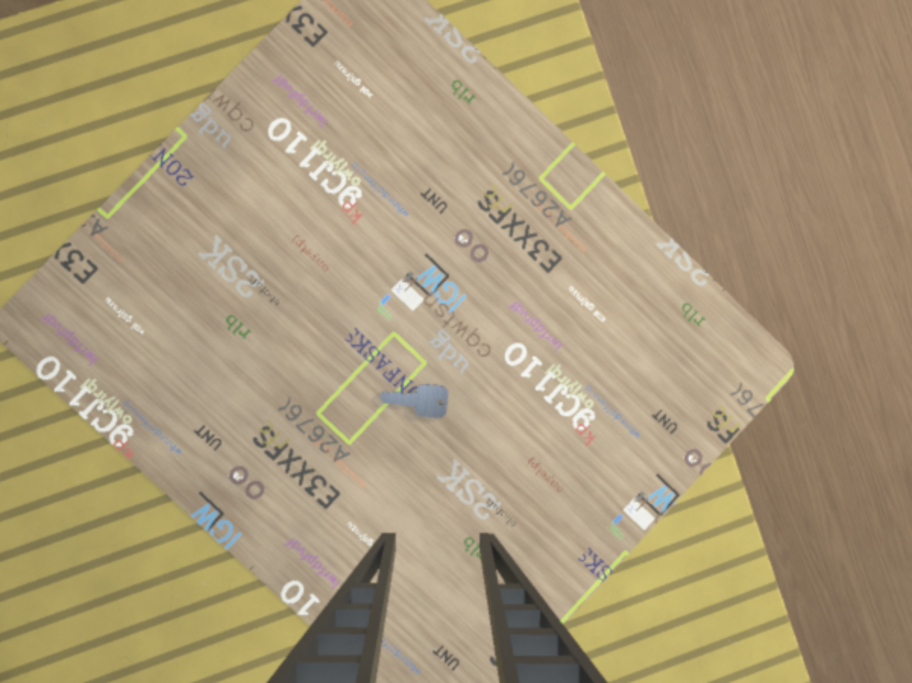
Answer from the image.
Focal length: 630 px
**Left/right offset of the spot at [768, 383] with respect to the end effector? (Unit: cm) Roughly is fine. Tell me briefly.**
Something like 22 centimetres to the right.

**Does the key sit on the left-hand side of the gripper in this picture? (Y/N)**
Y

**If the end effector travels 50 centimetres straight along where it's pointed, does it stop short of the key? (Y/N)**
N

